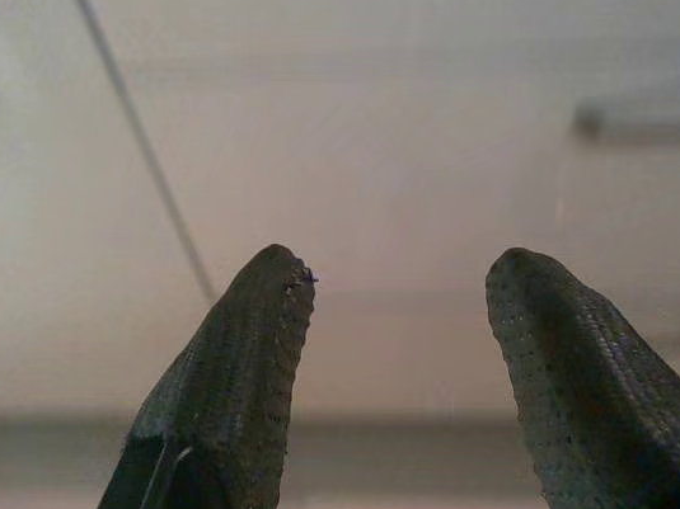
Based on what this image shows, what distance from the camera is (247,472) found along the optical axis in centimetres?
6.3

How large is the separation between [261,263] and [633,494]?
61 millimetres

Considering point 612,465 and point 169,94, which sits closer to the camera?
point 612,465

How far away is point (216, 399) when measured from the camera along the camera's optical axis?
6.3 cm

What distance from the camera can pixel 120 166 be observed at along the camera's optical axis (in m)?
0.436

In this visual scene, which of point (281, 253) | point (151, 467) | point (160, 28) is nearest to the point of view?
point (151, 467)

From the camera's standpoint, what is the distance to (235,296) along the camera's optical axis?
0.260 feet

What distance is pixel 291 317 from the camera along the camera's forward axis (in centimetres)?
8.5

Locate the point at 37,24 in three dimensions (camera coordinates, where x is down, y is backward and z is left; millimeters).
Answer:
(-154, -346, 202)

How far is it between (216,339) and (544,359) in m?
0.046

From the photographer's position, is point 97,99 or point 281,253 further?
point 97,99

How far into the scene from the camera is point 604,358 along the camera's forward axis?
6.7 cm

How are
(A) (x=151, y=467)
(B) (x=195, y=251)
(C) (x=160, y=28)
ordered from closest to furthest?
(A) (x=151, y=467), (C) (x=160, y=28), (B) (x=195, y=251)

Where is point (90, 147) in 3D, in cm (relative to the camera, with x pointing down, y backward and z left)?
(-8.7, -42.3, 20.2)

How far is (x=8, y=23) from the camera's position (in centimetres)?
34.7

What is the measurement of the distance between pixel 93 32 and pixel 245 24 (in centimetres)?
10.7

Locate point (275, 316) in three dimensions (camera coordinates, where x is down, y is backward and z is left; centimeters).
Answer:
(0.9, -7.8, 1.0)

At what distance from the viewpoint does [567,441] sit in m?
0.067

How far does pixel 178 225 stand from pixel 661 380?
46.1 centimetres

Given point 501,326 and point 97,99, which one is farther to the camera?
point 97,99

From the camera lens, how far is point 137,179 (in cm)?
44.5

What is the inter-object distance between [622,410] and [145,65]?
37.7 cm
